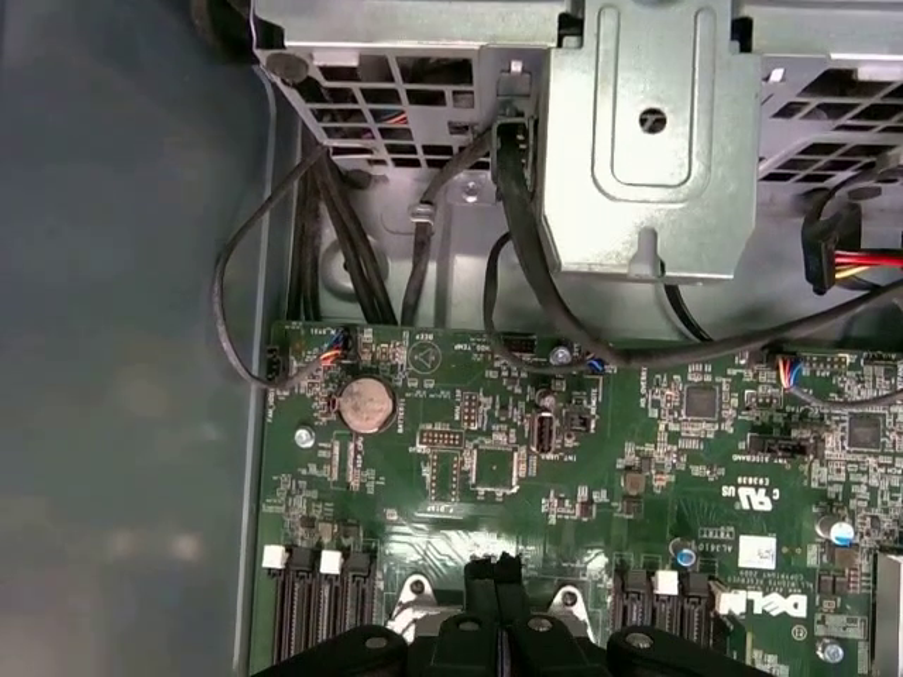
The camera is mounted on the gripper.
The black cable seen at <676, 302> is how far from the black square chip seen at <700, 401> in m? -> Approx. 0.037 meters.
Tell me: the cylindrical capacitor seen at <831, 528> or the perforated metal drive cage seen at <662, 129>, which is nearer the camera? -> The perforated metal drive cage.
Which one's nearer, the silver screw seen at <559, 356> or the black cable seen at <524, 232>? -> The black cable.
